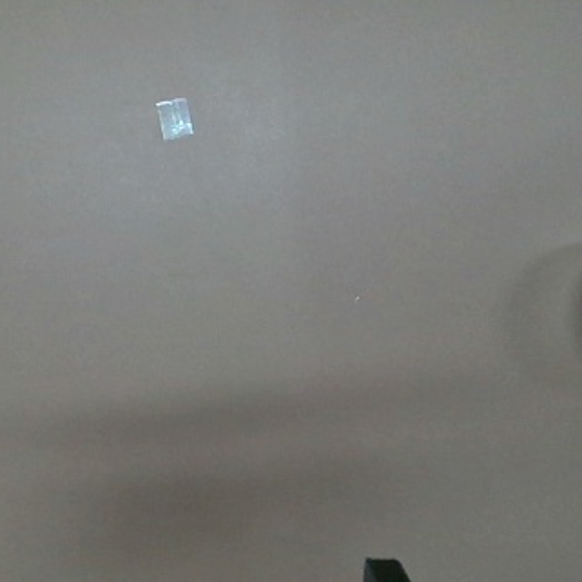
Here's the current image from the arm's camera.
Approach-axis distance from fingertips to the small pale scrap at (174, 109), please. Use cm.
39.5 cm ahead.

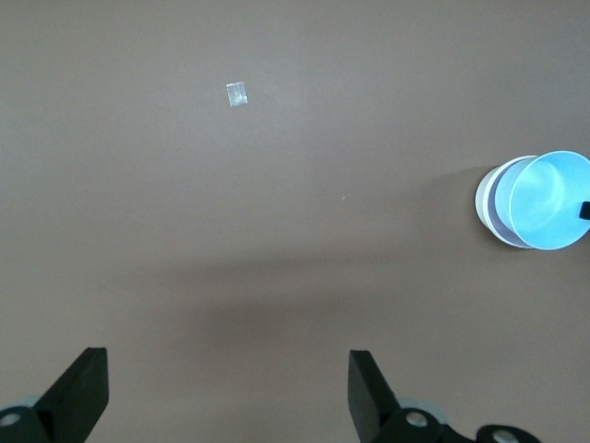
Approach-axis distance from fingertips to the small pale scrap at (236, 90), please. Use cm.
39.6 cm ahead.

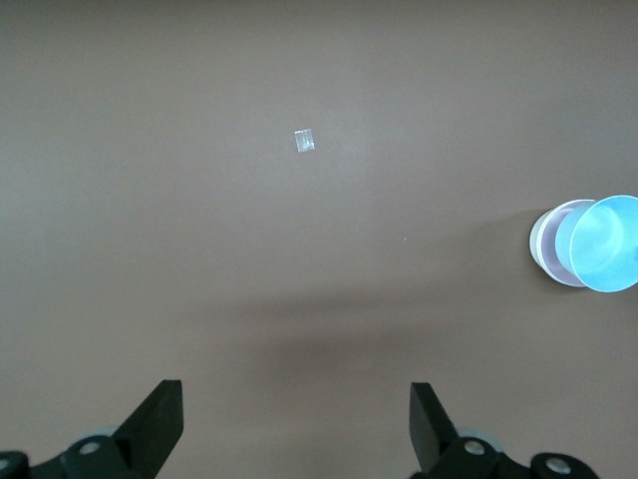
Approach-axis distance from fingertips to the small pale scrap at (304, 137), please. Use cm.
39.6 cm ahead.

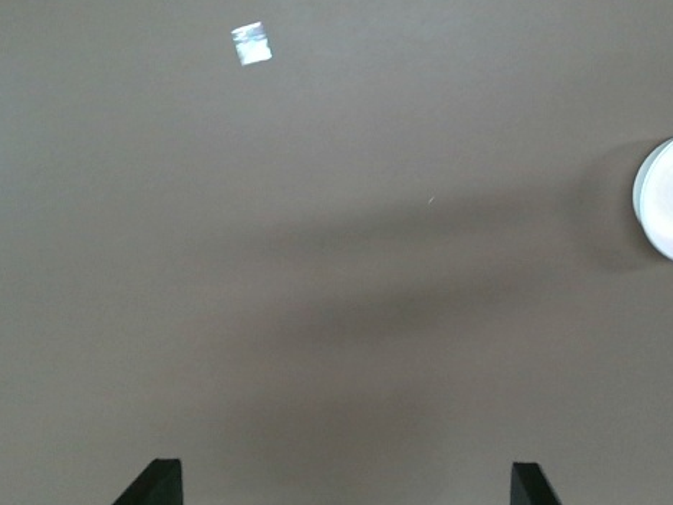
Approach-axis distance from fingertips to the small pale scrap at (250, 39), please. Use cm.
31.5 cm ahead.

